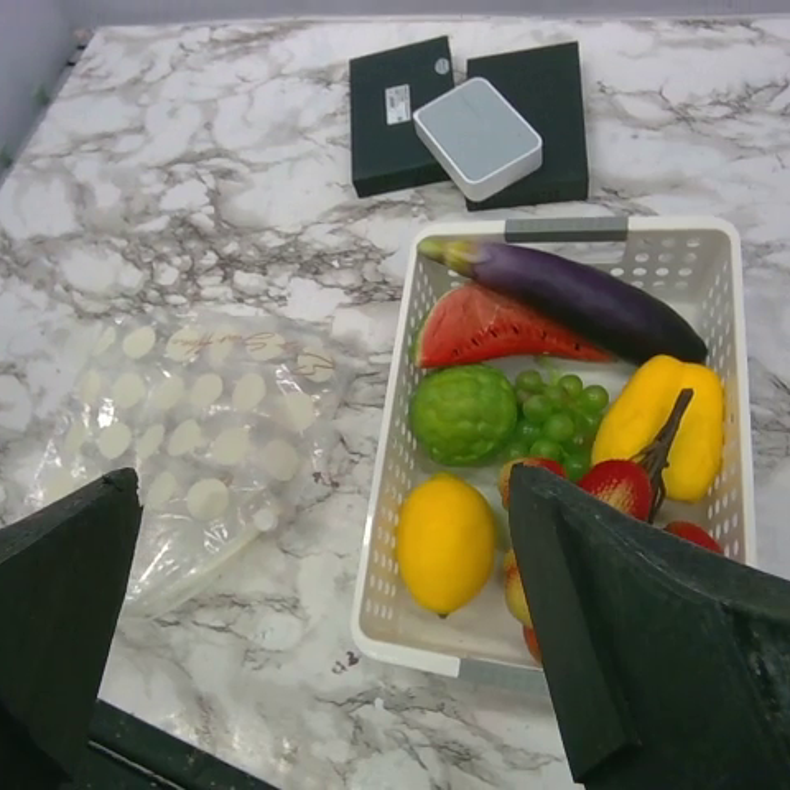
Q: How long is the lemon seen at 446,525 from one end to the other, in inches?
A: It's about 3.5 in long.
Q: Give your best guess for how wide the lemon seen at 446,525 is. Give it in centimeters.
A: Probably around 6.0 cm.
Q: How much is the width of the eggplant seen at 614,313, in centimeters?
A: I'd estimate 4.1 cm.
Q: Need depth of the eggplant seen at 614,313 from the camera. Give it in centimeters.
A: Looks like 41.8 cm.
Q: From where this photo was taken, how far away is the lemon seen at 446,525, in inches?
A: About 15.5 in.
